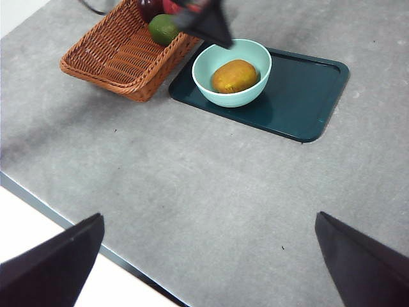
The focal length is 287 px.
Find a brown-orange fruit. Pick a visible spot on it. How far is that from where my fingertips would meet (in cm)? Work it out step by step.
Where the fingertips would meet: at (212, 222), depth ~ 12.3 cm
Brown-orange fruit: at (235, 76), depth ~ 44.3 cm
Ahead = object depth - fingertip depth = 44.3 - 12.3 = 32.0 cm
Right of the fingertips ~ 3.8 cm
Down from the fingertips ~ -14.7 cm
Straight-line distance = sqrt(ahead**2 + right**2 + down**2) = sqrt(32.0**2 + 3.8**2 + (-14.7)**2) = 35.4 cm
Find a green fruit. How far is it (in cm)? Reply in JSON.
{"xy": [163, 27], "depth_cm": 52.3}
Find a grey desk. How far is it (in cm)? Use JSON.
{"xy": [192, 180], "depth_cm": 40.8}
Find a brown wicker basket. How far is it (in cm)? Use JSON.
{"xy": [122, 54], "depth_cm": 57.8}
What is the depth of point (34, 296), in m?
0.08
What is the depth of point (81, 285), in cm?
10.6
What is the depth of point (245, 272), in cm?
33.3
